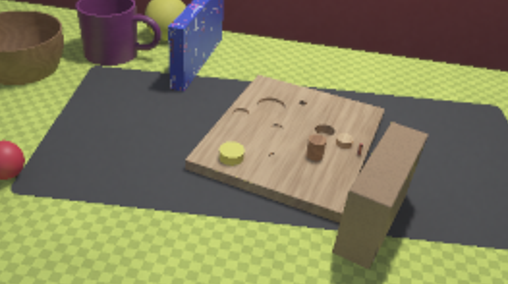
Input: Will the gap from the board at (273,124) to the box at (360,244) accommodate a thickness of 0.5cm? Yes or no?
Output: yes
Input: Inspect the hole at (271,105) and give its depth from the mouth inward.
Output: 0.5cm
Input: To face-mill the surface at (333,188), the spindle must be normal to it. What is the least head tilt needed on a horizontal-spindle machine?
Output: 90°
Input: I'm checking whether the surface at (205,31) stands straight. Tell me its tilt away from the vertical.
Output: 0°
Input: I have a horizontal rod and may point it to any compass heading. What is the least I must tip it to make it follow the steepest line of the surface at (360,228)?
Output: 90°
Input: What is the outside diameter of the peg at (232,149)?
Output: 2.7cm
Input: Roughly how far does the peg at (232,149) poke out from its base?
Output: 1.1cm
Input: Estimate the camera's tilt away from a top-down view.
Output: 53°
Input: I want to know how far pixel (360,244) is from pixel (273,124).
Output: 20.3cm
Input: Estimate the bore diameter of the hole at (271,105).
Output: 3.5cm
